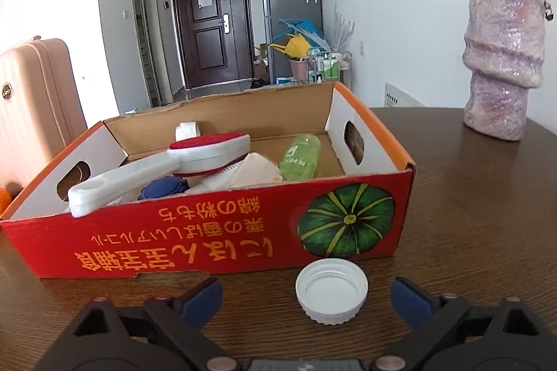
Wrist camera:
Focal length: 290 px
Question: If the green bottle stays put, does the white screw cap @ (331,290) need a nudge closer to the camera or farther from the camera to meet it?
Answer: Farther.

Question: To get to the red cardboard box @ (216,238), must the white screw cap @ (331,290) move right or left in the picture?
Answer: Left.

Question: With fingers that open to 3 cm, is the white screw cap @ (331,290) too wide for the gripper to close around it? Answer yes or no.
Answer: Yes.

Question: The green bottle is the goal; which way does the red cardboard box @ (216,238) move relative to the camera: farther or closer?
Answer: Farther.

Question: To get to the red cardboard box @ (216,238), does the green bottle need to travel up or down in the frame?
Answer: Down.

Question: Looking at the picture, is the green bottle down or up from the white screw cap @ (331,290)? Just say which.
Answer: Up.

